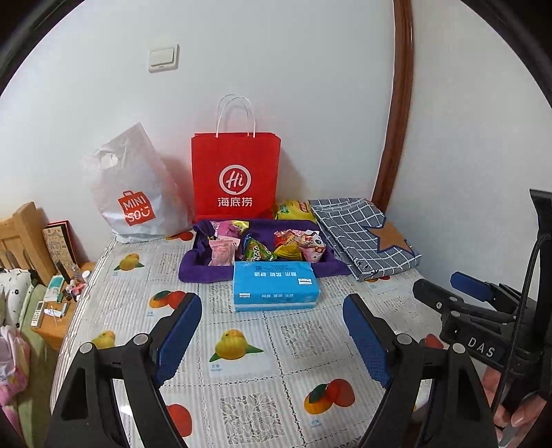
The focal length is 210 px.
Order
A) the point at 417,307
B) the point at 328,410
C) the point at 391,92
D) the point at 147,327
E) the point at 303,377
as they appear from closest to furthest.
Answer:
the point at 328,410 → the point at 303,377 → the point at 147,327 → the point at 417,307 → the point at 391,92

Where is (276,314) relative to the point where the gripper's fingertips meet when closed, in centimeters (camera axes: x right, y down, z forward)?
(0.8, 10.6, 25.1)

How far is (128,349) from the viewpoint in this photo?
0.206 ft

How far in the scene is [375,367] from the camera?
0.069 metres

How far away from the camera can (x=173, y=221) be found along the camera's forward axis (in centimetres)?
53.6

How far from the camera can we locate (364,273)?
0.447 meters

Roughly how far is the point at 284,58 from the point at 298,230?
1.760 ft

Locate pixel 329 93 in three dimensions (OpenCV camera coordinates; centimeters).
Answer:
(18.4, -46.8, 54.5)

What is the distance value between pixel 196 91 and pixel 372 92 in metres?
0.588

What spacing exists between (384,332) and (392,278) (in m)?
0.493

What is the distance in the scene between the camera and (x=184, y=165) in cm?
57.9

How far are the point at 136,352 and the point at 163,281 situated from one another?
1.319 feet

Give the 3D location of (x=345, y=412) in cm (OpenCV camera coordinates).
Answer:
(10.8, 25.5, 22.1)

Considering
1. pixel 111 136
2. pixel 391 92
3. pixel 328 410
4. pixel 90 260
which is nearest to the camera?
pixel 328 410

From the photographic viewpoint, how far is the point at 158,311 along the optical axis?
350mm

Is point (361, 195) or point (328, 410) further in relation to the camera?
point (361, 195)

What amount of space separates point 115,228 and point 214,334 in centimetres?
41.5

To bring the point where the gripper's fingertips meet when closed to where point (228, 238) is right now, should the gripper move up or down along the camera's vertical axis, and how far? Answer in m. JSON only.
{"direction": "up", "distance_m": 0.036}

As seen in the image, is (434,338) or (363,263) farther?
(363,263)

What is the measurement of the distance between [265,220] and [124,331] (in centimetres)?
46.3

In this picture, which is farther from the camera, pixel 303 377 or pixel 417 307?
pixel 417 307

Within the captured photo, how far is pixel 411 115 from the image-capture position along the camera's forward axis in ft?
1.812

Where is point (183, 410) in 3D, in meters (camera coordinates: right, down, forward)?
(-0.126, 0.241, 0.206)

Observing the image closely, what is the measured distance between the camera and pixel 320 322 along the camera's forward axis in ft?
1.222

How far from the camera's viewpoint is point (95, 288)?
0.354 metres

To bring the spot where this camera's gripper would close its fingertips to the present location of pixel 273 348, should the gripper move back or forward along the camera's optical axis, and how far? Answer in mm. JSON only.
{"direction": "forward", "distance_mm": 188}

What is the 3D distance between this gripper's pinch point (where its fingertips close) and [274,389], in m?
0.224
